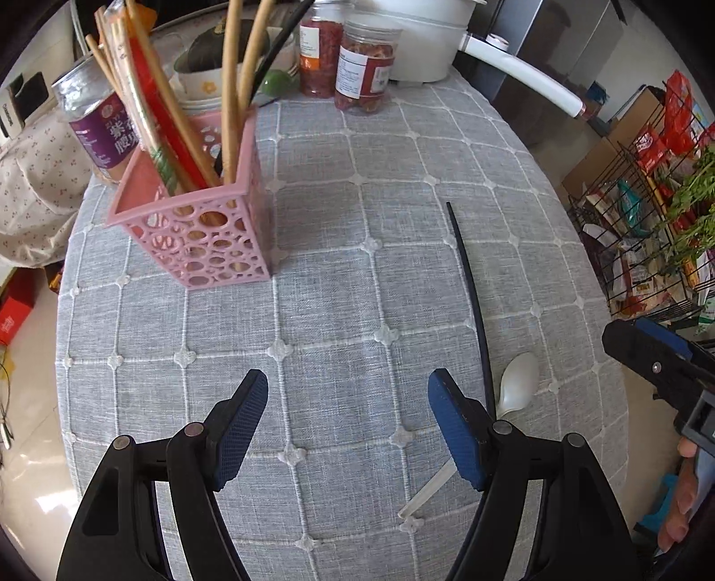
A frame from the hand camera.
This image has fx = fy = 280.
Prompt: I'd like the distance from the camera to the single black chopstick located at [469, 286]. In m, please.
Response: 0.205

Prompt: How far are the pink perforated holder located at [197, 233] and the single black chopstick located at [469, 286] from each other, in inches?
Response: 7.7

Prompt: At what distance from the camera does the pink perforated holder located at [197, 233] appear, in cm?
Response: 12.8

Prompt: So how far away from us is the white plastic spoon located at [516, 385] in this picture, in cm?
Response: 17.5

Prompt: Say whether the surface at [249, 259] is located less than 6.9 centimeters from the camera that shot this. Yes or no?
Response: no

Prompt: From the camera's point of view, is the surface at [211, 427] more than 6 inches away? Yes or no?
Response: no

